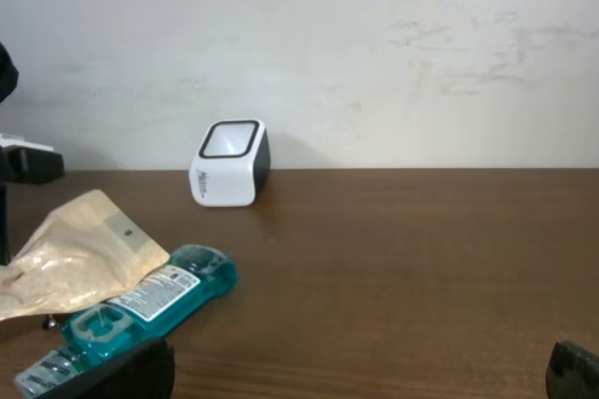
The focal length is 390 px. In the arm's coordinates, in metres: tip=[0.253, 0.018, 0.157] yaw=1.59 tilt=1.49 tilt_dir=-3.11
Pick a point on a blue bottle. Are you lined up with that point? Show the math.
Blue bottle: pixel (134, 318)
Going straight down, the gripper lands: below the image
Offset right in the image ~ -0.188 m
Offset up in the image ~ 0.163 m
Image right, in the arm's axes = (cos(yaw), sin(yaw)) = (cos(1.59), sin(1.59)) = (-0.019, 1.000)
Image up, in the arm's axes = (-sin(yaw), cos(yaw)) = (-1.000, -0.019)
Move = offset right * image right + offset up * image up = -0.188 * (-0.019, 1.000) + 0.163 * (-1.000, -0.019) = (-0.159, -0.191) m
New position = tip + move = (0.253, 0.018) + (-0.159, -0.191) = (0.094, -0.173) m
Distance to move = sqrt((-0.159)**2 + (-0.191)**2) = 0.249 m
Lined up (within 0.02 m)? 0.249 >= 0.02, so no
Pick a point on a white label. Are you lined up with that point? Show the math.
White label: pixel (166, 284)
Going straight down, the gripper lands: below the image
Offset right in the image ~ -0.178 m
Offset up in the image ~ 0.201 m
Image right, in the arm's axes = (cos(yaw), sin(yaw)) = (cos(1.59), sin(1.59)) = (-0.019, 1.000)
Image up, in the arm's axes = (-sin(yaw), cos(yaw)) = (-1.000, -0.019)
Move = offset right * image right + offset up * image up = -0.178 * (-0.019, 1.000) + 0.201 * (-1.000, -0.019) = (-0.198, -0.182) m
New position = tip + move = (0.253, 0.018) + (-0.198, -0.182) = (0.055, -0.164) m
Distance to move = sqrt((-0.198)**2 + (-0.182)**2) = 0.269 m
Lined up (within 0.02 m)? 0.269 >= 0.02, so no
